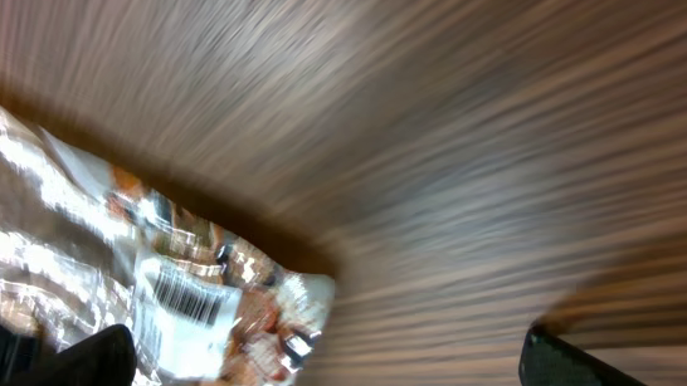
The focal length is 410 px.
Give the depth of the spot at <24, 132> relative to the camera. In meters, please. Digits only.
Answer: 0.123
Compute the norm of the vector from the spot at <24, 132> to the spot at <15, 171>. In meters, please. Digits only.
Answer: 0.016
Distance, the spot at <507, 314> to the spot at <672, 258> in meters? Digits only.
Answer: 0.035
Where along the depth axis is the spot at <507, 314>, counting from the camera in meters? Digits only.
Answer: 0.093
Now determine: the spot at <642, 174> or the spot at <128, 37>, which is farther from the camera?
Answer: spot at <128, 37>
Tell me the distance from the viewpoint to the spot at <474, 248>. In meters, please. Digits only.
Answer: 0.085
Which is farther out, the spot at <672, 258> or the spot at <15, 171>?
Answer: spot at <15, 171>
How far from the spot at <642, 174> is the spot at <474, 248> in meters? Digits only.
Answer: 0.032
